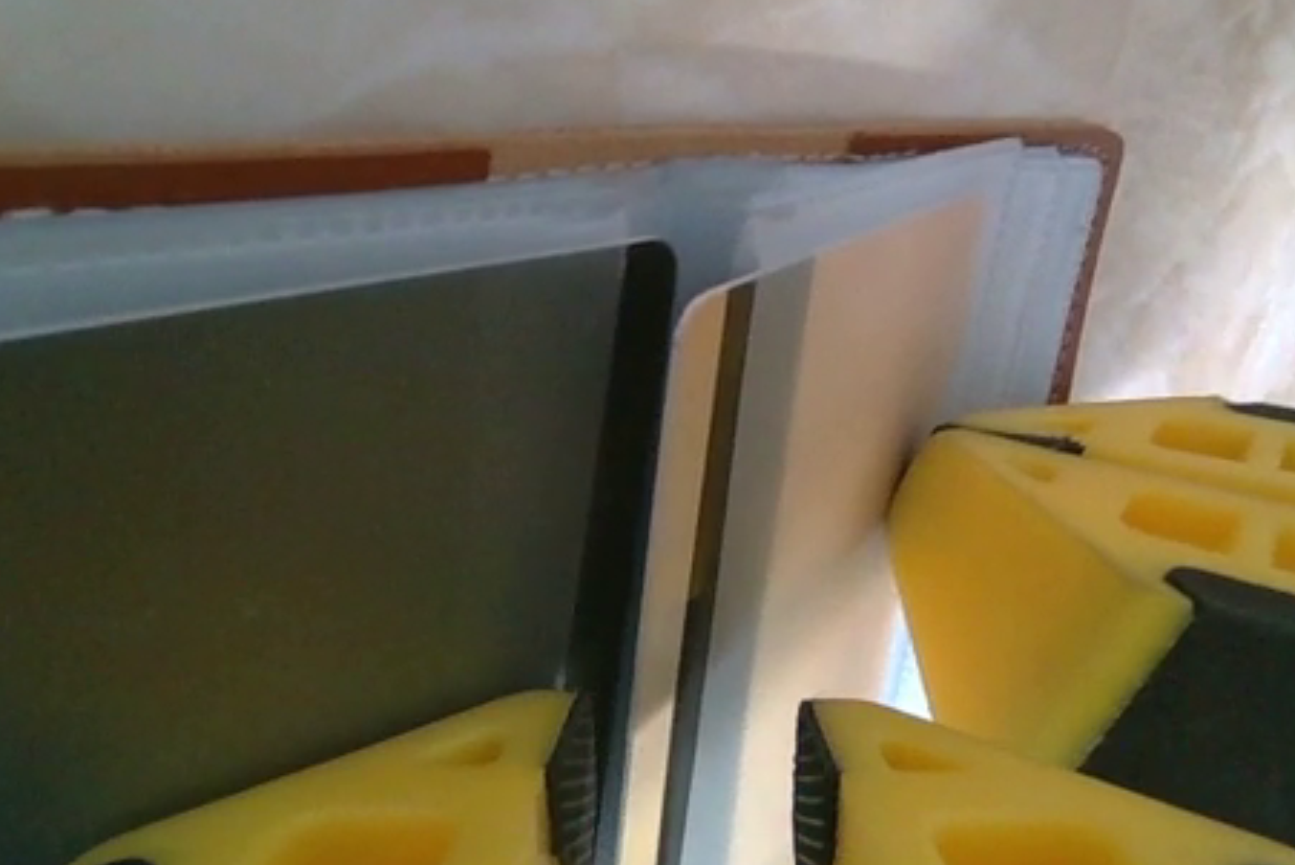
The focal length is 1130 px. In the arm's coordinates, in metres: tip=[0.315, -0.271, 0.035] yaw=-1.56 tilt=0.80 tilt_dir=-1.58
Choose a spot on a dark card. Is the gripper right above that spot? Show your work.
Dark card: at (219, 558)
Going straight down, the gripper lands at: (637, 704)
Gap right in the image ≈ -0.031 m
Gap up in the image ≈ 0.031 m
Image right, in the arm's axes = (cos(yaw), sin(yaw)) = (cos(-1.56), sin(-1.56)) = (0.011, -1.000)
Image up, in the arm's axes = (-sin(yaw), cos(yaw)) = (1.000, 0.011)
Move = gap right × image right + gap up × image up = -0.031 × (0.011, -1.000) + 0.031 × (1.000, 0.011) = (0.031, 0.031) m
Goal = tip + move = (0.315, -0.271) + (0.031, 0.031) = (0.346, -0.240) m
Distance to move = √(0.031² + 0.031²) = 0.044 m
Lined up (within 0.02 m)? 0.044 ≥ 0.02, so no
